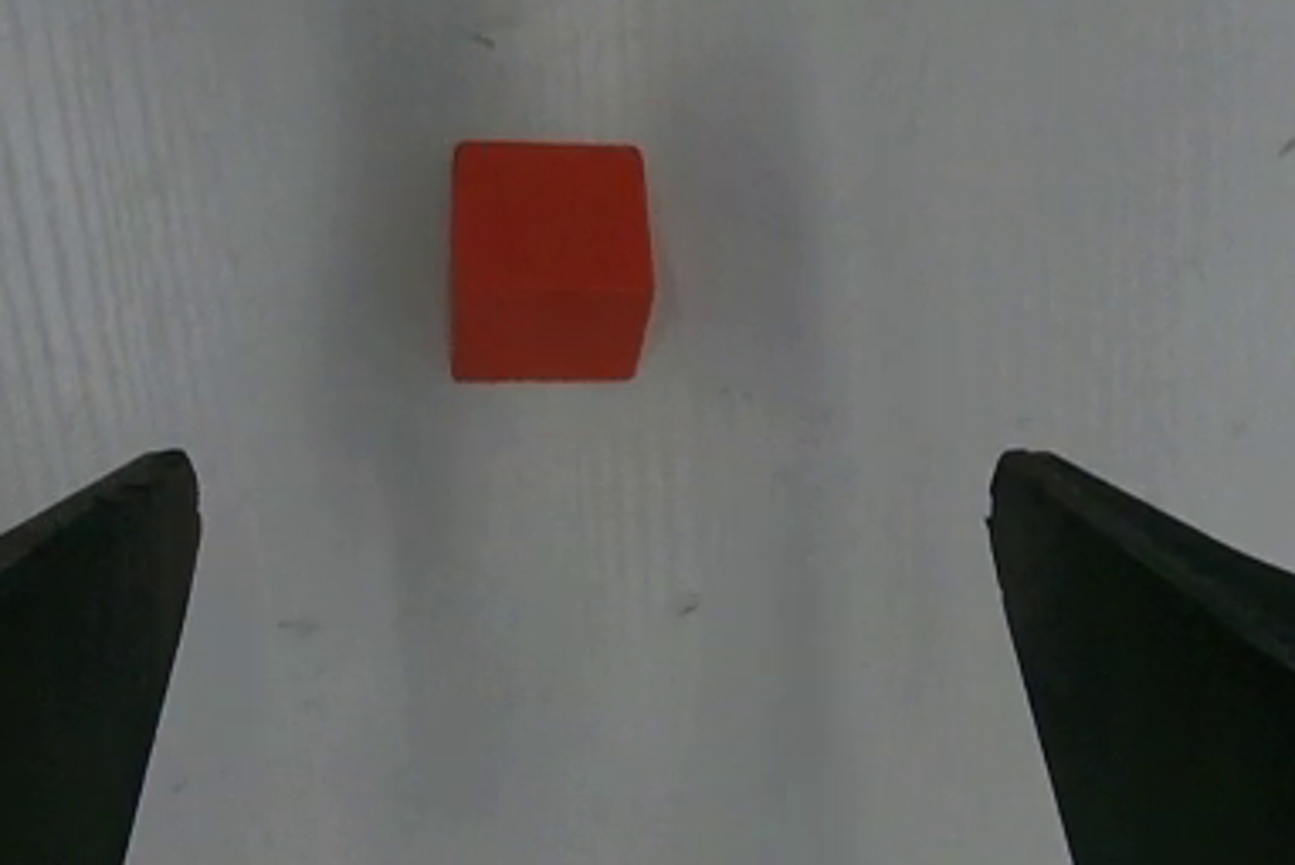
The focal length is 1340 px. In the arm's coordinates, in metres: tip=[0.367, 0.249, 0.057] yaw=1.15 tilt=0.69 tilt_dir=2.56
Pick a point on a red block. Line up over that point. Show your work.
Red block: pixel (557, 283)
Spot straight below the gripper: (560, 339)
Error right in the picture ≈ -0.001 m
Error up in the picture ≈ 0.009 m
Picture right, in the arm's axes = (cos(yaw), sin(yaw)) = (cos(1.15), sin(1.15)) = (0.408, 0.913)
Picture up, in the arm's axes = (-sin(yaw), cos(yaw)) = (-0.913, 0.408)
Move = error right × picture right + error up × picture up = -0.001 × (0.408, 0.913) + 0.009 × (-0.913, 0.408) = (-0.009, 0.003) m
Target = tip + move = (0.367, 0.249) + (-0.009, 0.003) = (0.358, 0.252) m
Length of the move = √((-0.009)² + 0.003²) = 0.009 m
Already lined up (within 0.02 m)? 0.009 < 0.02, so yes
